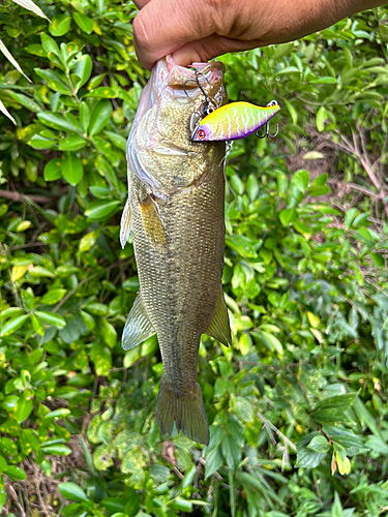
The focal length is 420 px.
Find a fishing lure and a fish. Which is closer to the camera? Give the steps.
Fishing lure: at (232, 121), depth: about 28.2 cm
Fish: at (176, 236), depth: about 34.5 cm
Comparison: 28.2 < 34.5
Closer: fishing lure
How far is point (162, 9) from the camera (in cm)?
30.1
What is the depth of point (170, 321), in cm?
37.2
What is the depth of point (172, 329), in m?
0.375
